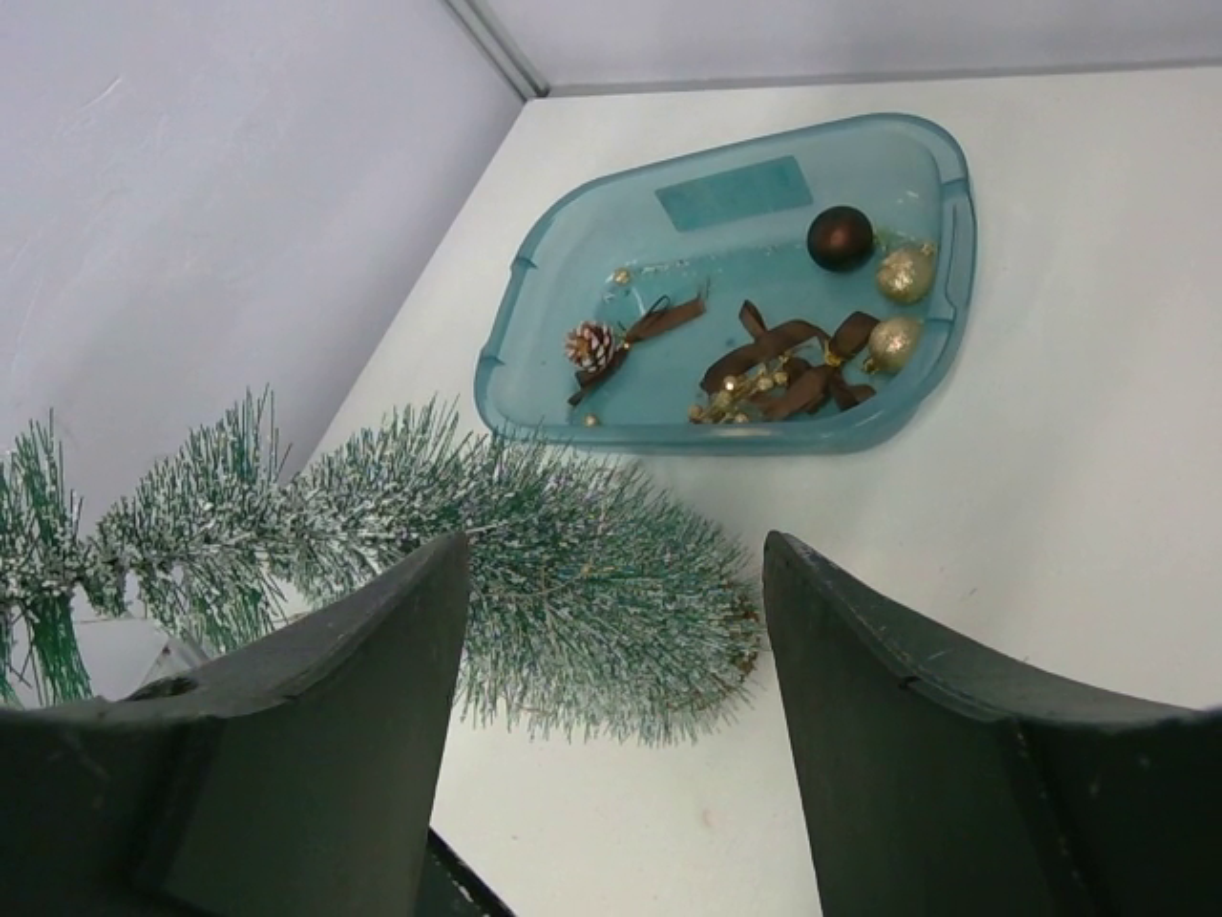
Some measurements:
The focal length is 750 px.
From the camera's view, to catch the pine cone at (592, 344) before it topples sideways into the gold ball at (905, 272), put the support on its left or right side?
1) right 2) left
Answer:
1) right
If the dark brown ball at (837, 237) is nudged a bit to the left in the camera view, does the horizontal gap between it and the pine cone at (592, 344) shrink?
1) yes 2) no
Answer:
1) yes
